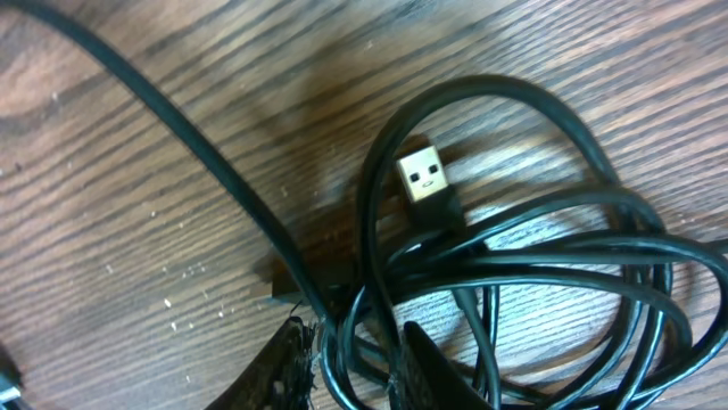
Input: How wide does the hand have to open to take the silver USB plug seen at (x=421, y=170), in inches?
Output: about 0.4 in
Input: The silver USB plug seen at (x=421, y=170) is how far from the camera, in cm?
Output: about 10.2 cm
